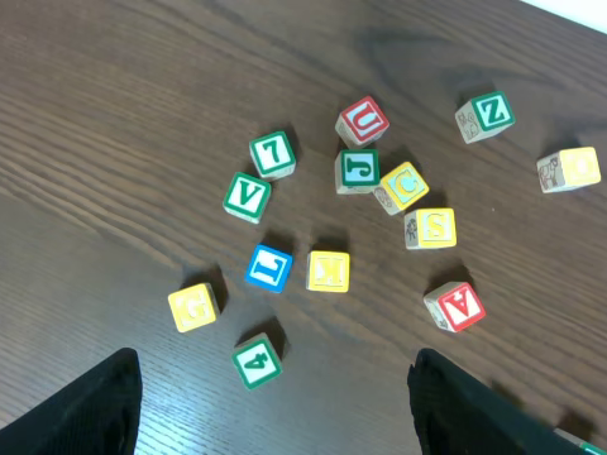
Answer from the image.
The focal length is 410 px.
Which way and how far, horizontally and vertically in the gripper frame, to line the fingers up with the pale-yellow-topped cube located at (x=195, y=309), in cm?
5.8 left and 12.1 down
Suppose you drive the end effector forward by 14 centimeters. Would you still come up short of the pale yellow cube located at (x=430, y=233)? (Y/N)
Y.
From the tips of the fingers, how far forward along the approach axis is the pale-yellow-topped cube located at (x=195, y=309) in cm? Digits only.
18.2
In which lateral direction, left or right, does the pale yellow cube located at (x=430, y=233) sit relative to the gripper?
right
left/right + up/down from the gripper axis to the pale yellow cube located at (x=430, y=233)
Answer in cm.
12.4 right and 7.3 down
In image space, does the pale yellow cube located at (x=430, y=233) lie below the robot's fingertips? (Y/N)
N.
